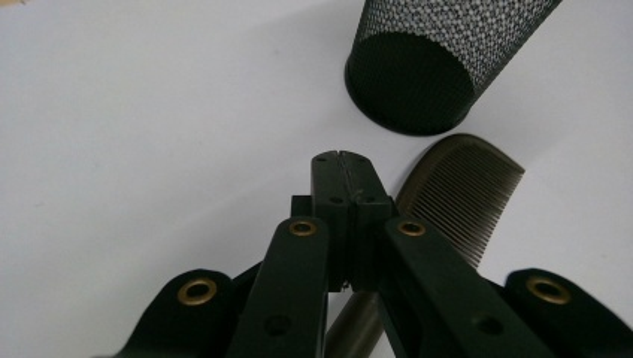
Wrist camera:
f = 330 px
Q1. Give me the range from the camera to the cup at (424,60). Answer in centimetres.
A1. ~14.8 cm

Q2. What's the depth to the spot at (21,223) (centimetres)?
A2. ~14.6 cm

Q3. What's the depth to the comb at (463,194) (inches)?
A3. ~6.8 in

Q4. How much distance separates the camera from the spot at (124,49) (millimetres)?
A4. ~198 mm

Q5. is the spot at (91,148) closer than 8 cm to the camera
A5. no

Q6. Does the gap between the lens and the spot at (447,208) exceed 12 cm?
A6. yes

